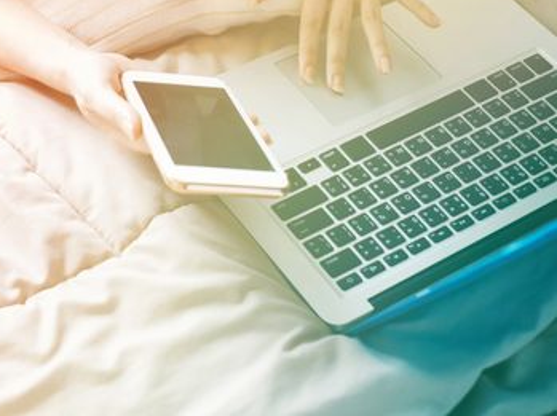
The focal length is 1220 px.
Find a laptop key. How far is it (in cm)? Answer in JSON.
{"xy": [420, 120], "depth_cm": 97.8}
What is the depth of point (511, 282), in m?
0.90
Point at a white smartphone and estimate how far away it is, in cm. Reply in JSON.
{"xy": [201, 136], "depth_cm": 87.8}
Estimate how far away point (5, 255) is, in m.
0.87
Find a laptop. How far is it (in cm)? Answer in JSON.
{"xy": [410, 158], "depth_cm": 95.2}
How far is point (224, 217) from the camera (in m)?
0.92
